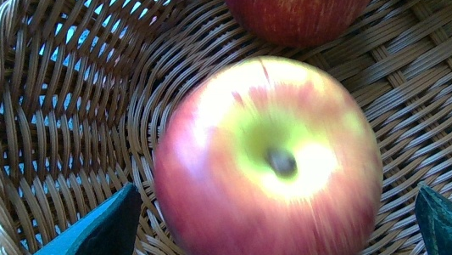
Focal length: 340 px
If the robot picked up the wicker basket at 105,19, it would carry it to the red apple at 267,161 by moving it to the right in the frame.
the wicker basket at 105,19 is the destination; in depth from the camera, the red apple goes farther
The way the wicker basket at 105,19 must go, vertically in the frame, to land at the red apple is down.
